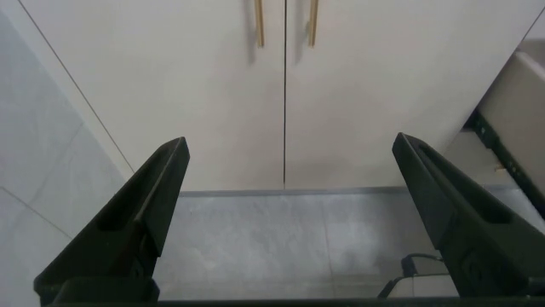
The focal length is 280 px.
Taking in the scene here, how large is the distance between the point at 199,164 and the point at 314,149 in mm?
278

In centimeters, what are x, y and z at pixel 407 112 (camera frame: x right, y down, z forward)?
(28.4, -9.3, 57.9)

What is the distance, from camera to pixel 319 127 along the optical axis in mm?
603

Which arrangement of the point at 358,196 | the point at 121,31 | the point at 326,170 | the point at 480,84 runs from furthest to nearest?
the point at 358,196, the point at 326,170, the point at 480,84, the point at 121,31

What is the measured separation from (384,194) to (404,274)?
358 millimetres

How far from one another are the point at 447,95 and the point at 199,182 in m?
0.599

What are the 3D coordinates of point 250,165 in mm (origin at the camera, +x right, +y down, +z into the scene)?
(-51, 20, 689)

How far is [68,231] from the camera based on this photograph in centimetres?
53.2

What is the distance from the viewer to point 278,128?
23.62 inches

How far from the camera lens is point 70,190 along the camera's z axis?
0.533m

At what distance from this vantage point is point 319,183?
765 mm

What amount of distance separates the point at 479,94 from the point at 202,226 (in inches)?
28.96

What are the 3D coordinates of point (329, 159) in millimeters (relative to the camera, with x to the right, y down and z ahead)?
(144, 7, 690)

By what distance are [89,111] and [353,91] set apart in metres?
0.511

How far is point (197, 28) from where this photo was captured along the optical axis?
1.402ft

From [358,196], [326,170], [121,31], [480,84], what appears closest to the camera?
[121,31]

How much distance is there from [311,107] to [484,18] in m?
0.308

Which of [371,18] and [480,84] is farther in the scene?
[480,84]

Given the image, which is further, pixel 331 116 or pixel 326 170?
pixel 326 170

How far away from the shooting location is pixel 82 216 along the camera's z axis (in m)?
0.565

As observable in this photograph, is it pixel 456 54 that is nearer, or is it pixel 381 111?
pixel 456 54

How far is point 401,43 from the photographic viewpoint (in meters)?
0.459

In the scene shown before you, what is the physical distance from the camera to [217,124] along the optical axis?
0.582 metres
